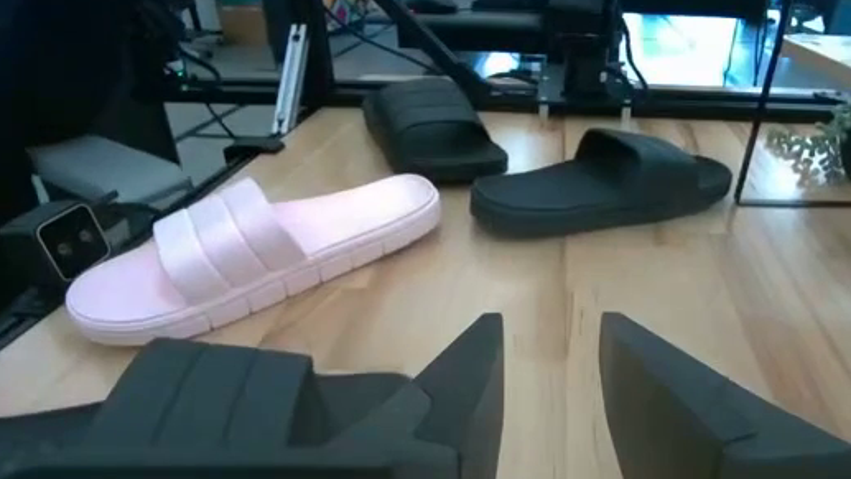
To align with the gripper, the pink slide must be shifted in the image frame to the right.
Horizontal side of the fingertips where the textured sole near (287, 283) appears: left
